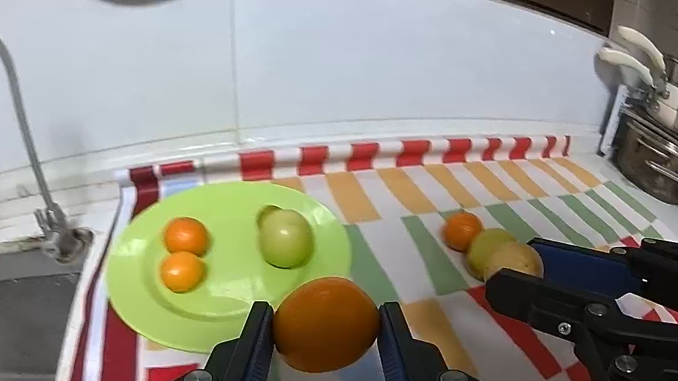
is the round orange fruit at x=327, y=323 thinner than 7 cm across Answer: Yes
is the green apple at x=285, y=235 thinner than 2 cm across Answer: No
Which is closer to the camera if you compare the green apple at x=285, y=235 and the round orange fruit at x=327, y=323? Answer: The round orange fruit
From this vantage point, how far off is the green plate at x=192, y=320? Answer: 251 mm
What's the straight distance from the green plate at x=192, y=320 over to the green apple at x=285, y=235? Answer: 101 mm
